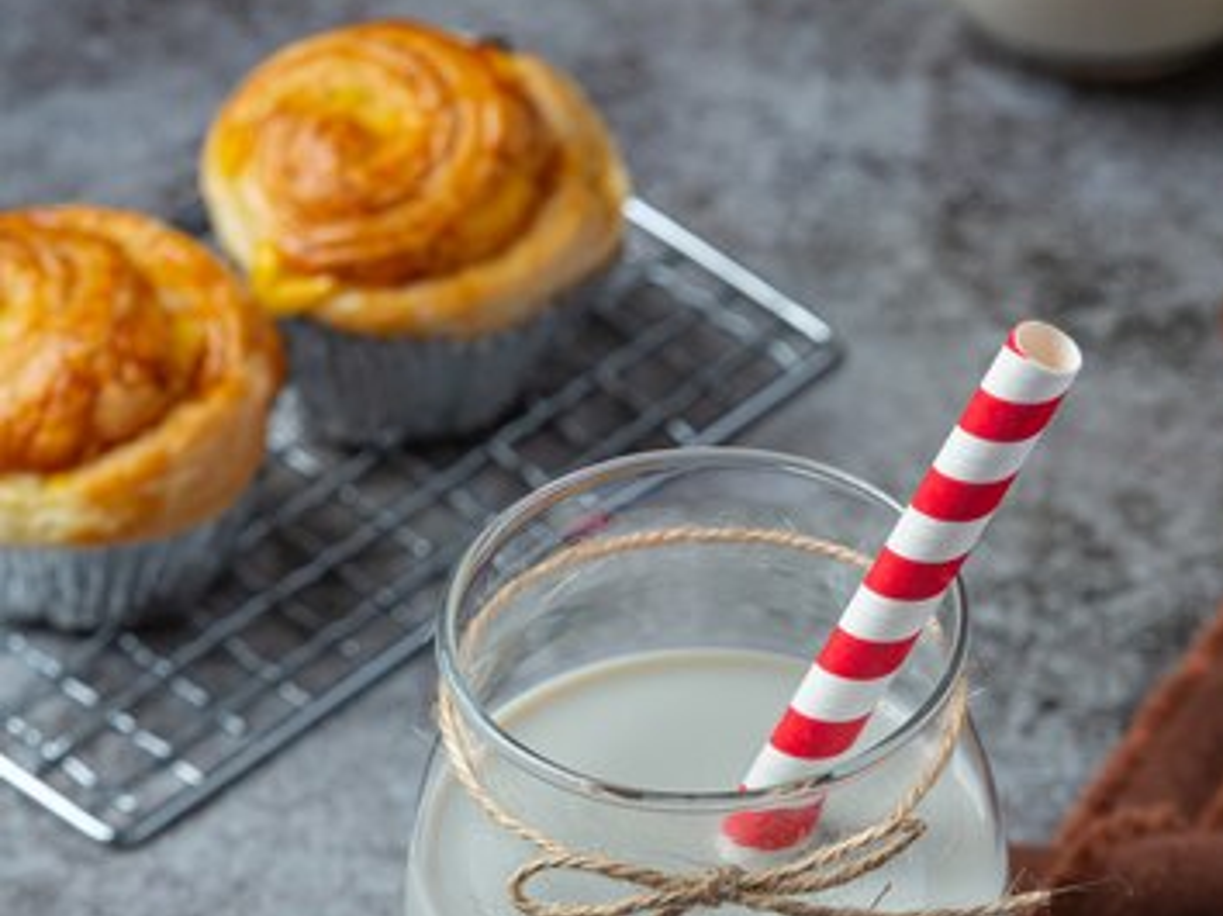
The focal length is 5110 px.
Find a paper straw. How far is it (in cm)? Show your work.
Location: (913, 578)
Opposite edges: (747, 848), (1058, 330)
Apparent span = √((1058 − 747)² + (848 − 330)²) = 604 px
True span ≈ 6.7 cm
Distance from the camera = focal length × true span / apparent span = 5110 × 6.7 / 604 = 56.7 cm
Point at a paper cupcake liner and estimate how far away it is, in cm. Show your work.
Location: (419, 375)
Opposite edges: (302, 395), (575, 323)
Apparent span = √((575 − 302)² + (395 − 323)²) = 282 px
True span ≈ 4.6 cm
Distance from the camera = focal length × true span / apparent span = 5110 × 4.6 / 282 = 83.4 cm
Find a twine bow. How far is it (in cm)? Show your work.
Location: (713, 883)
Opposite edges: (513, 883), (1045, 896)
Apparent span = √((1045 − 513)² + (896 − 883)²) = 532 px
True span ≈ 5.9 cm
Distance from the camera = focal length × true span / apparent span = 5110 × 5.9 / 532 = 56.7 cm
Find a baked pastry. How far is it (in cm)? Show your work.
Location: (412, 216)
Opposite edges: (336, 29), (492, 416)
Apparent span = √((492 − 336)² + (416 − 29)²) = 417 px
True span ≈ 6.7 cm
Distance from the camera = focal length × true span / apparent span = 5110 × 6.7 / 417 = 82.1 cm
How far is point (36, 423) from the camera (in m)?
0.769
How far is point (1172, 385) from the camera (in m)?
0.845
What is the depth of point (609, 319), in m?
0.857
